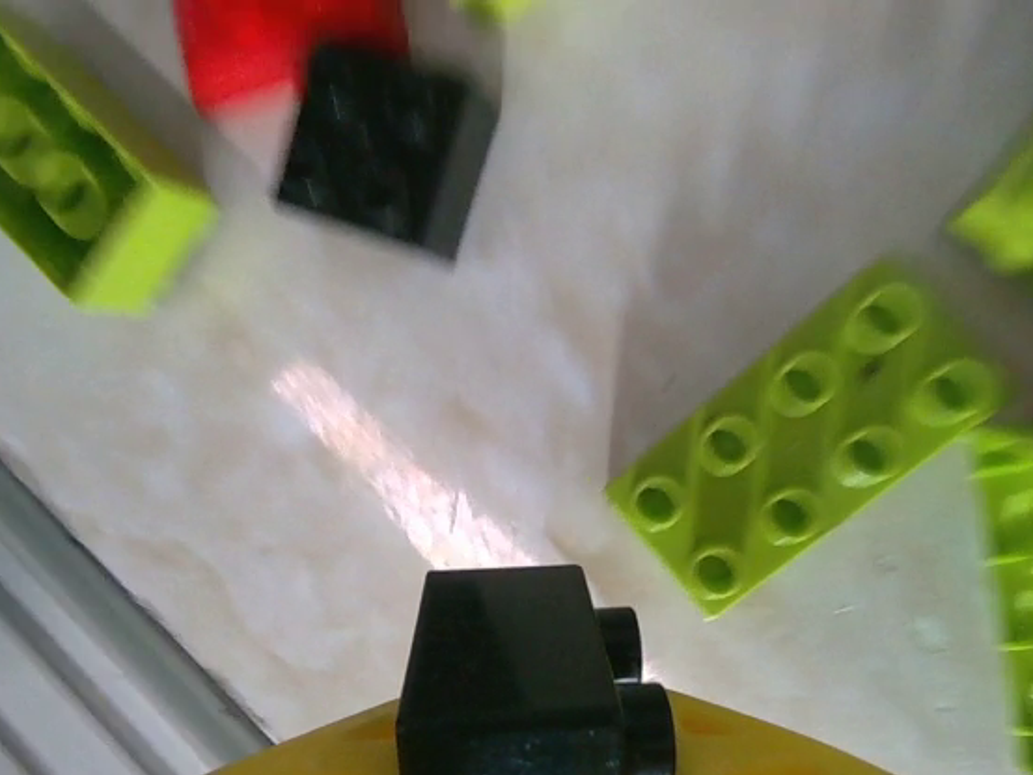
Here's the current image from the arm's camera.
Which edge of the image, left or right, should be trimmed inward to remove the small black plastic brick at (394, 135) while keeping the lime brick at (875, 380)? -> left
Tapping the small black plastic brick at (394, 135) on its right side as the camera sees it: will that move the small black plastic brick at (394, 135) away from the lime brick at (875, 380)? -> yes
